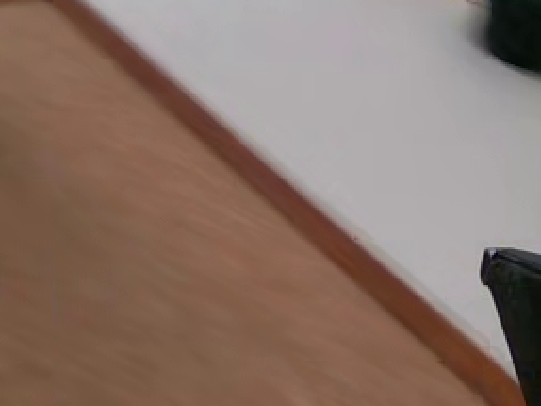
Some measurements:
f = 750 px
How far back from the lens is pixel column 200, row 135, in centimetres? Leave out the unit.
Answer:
33.1
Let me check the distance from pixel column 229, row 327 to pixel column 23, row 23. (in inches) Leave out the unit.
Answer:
8.0
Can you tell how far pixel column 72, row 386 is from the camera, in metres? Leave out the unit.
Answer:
0.209
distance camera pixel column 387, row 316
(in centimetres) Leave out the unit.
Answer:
28.0
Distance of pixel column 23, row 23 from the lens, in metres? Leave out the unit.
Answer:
0.356
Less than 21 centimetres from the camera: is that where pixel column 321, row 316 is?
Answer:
no
